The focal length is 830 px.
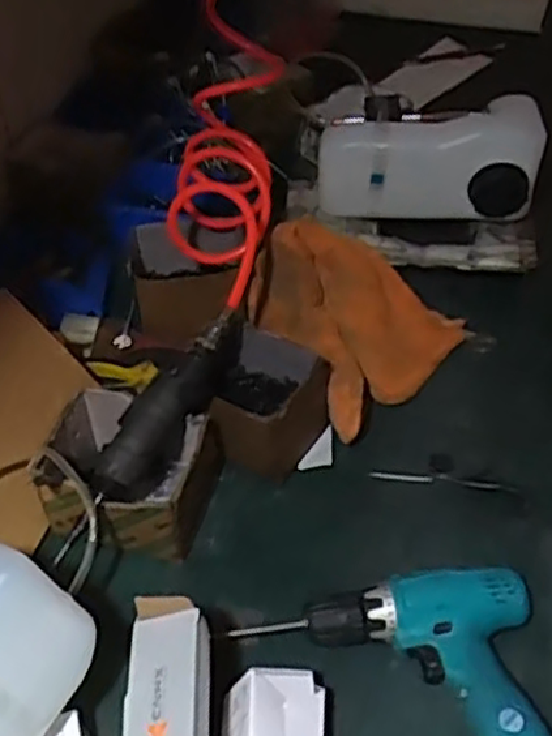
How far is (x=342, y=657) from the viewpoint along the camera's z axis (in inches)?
27.73

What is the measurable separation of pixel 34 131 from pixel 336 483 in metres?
0.628

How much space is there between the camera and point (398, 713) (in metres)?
0.681

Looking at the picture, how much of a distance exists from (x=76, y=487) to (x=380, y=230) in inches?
19.94

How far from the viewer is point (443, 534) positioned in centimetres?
80.0

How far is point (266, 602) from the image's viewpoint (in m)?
0.761

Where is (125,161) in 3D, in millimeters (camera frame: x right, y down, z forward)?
(-217, -298, 1181)

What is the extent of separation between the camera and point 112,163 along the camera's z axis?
1.161m

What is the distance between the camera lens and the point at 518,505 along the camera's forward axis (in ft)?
2.652

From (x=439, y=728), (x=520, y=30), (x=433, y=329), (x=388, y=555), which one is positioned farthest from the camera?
(x=520, y=30)

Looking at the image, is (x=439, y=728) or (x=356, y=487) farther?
(x=356, y=487)

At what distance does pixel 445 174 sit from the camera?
945 millimetres

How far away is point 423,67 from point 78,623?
1125mm

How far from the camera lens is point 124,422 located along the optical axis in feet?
2.500

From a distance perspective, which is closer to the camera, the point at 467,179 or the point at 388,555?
the point at 388,555

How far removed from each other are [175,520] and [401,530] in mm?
223

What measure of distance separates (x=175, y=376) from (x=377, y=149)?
378mm

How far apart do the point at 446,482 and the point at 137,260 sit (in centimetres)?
44.9

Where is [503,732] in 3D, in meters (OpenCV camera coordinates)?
(0.165, 0.264, 0.629)

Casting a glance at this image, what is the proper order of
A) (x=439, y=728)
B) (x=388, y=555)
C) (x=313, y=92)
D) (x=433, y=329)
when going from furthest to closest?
(x=313, y=92), (x=433, y=329), (x=388, y=555), (x=439, y=728)

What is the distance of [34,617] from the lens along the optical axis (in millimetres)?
587

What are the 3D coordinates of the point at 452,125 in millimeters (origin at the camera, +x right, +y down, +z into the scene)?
(199, -273, 929)

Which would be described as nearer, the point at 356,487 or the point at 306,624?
the point at 306,624
